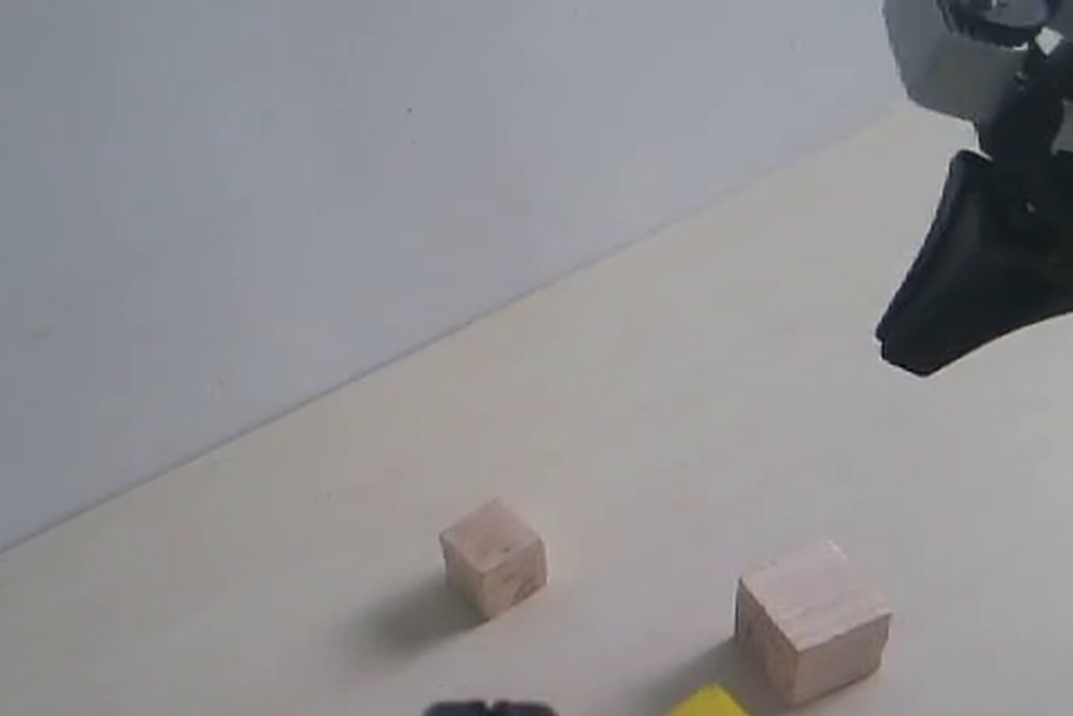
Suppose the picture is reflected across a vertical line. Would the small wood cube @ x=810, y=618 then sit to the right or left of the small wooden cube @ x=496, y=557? Left
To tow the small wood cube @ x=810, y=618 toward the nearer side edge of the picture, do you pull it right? Yes
